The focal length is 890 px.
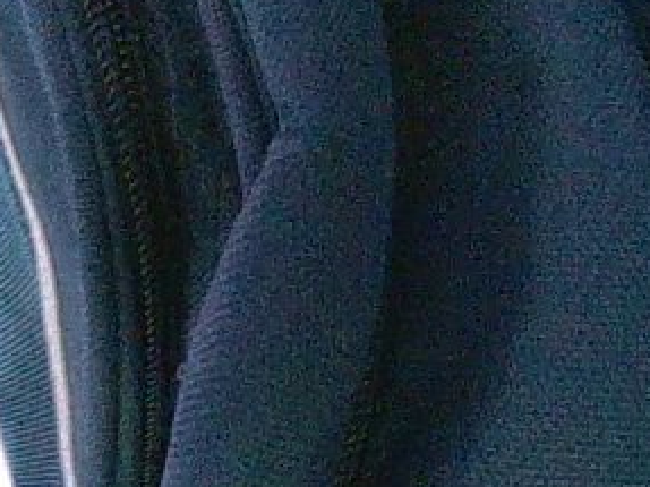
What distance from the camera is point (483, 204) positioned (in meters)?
0.094

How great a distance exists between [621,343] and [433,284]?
0.81 inches

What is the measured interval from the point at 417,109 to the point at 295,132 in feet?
0.054

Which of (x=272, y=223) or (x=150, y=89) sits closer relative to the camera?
(x=272, y=223)

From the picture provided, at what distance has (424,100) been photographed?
0.098 m

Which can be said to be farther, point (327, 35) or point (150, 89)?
point (150, 89)

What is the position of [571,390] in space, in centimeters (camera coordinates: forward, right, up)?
(8.8, 2.5, -1.5)

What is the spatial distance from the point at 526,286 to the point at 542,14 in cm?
2.8

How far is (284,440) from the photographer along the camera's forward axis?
9.0cm

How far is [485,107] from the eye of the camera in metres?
0.095

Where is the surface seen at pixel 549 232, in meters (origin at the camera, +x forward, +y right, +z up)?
(0.091, 0.023, 0.001)

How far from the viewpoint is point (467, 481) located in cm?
8.9

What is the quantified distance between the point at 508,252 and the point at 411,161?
15 mm

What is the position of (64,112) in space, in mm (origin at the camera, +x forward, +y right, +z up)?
(126, -37, 18)

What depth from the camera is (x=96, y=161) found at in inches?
5.00

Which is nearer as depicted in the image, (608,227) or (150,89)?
(608,227)

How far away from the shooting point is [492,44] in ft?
0.309

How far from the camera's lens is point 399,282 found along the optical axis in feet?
0.324

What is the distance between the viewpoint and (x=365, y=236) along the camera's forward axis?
0.092 m
